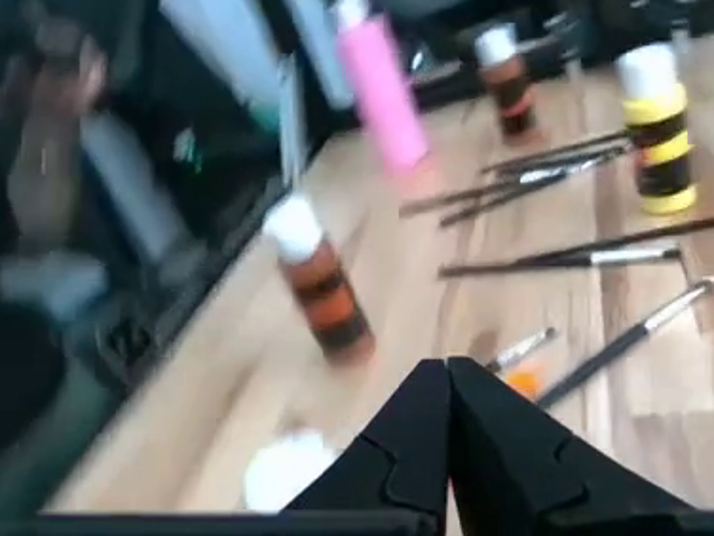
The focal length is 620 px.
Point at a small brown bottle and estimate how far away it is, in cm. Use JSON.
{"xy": [310, 263], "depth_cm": 34.0}
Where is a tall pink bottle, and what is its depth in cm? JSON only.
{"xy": [369, 52], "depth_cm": 55.6}
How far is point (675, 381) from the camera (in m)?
0.280
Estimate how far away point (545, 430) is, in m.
0.075
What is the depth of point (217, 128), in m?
0.893
